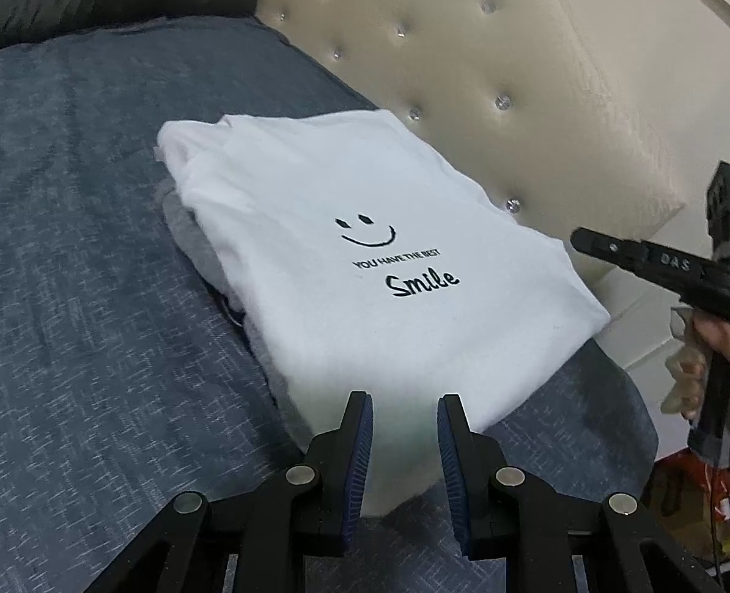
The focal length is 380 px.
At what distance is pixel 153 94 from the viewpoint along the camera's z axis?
1.305ft

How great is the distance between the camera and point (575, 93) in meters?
0.340

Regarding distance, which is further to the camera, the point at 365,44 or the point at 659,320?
the point at 365,44

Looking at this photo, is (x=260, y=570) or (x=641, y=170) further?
(x=641, y=170)

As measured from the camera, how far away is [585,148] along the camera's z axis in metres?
0.360

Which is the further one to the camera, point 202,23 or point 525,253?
point 202,23

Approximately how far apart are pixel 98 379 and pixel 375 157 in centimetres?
26.2

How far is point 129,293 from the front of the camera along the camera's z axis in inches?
9.86

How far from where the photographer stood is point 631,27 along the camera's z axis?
0.863ft

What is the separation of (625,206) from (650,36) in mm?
217

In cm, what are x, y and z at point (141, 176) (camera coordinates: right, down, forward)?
(-22.7, -11.9, 31.8)

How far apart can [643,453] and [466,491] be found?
0.422m

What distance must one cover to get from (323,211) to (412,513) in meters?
0.206

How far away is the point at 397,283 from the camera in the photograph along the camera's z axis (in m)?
0.184

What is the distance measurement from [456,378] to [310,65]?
0.613 meters

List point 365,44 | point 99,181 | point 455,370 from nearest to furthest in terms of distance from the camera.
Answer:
point 455,370 → point 99,181 → point 365,44

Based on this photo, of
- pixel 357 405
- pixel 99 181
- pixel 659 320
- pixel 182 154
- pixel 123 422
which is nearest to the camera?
pixel 357 405

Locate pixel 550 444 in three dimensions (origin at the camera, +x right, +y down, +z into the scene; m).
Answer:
(0.164, 0.134, 0.292)

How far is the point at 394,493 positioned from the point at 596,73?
456 mm

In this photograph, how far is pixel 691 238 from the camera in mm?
314

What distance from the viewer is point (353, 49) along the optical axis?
0.514 metres

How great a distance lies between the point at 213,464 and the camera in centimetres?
20.6

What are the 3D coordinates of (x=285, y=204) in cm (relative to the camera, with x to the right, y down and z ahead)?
(-4.9, -5.5, 22.0)
